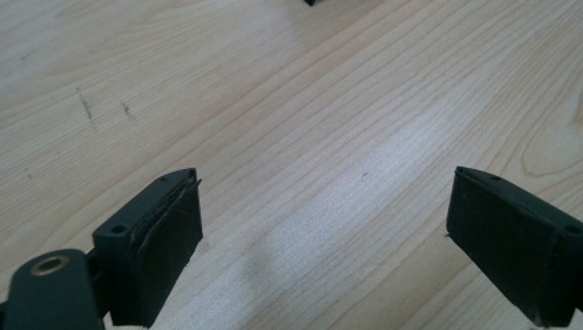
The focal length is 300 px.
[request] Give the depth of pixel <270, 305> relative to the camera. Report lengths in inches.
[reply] 5.2 in
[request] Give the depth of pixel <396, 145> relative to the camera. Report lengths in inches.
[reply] 6.2 in
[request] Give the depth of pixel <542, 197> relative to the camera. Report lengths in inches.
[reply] 5.5 in
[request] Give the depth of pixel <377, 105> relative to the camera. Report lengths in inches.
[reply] 6.6 in
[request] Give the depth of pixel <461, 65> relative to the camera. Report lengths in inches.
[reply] 6.9 in
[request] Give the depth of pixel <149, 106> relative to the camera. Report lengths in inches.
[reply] 7.2 in
